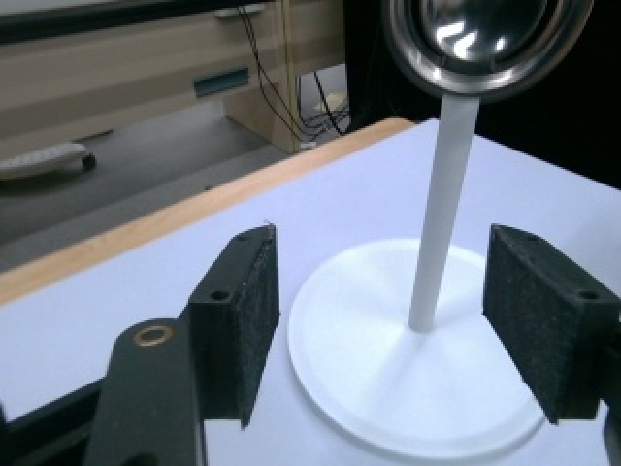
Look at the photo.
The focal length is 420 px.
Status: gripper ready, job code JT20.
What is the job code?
The job code is JT20.
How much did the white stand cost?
Can't tell from the photo.
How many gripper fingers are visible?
There are two gripper fingers visible.
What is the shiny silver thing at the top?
It looks like a round metal bowl or dish.
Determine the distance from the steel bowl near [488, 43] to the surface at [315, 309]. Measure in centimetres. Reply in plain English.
The direct distance between the steel bowl near [488, 43] and the surface at [315, 309] works out to 23.5 cm.
